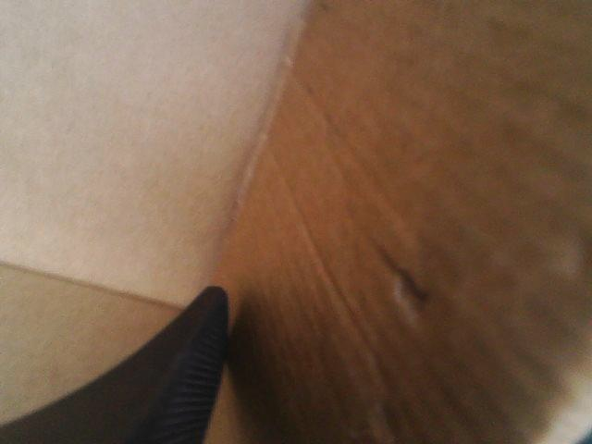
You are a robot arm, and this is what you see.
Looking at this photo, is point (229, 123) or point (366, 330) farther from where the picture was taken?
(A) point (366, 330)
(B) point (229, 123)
B
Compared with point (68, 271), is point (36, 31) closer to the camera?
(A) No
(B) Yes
B
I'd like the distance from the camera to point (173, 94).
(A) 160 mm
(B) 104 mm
A
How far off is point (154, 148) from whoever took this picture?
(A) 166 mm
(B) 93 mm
A
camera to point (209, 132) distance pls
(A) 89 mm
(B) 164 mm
B
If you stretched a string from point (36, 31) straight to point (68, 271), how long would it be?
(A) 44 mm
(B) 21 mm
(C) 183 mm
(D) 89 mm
D
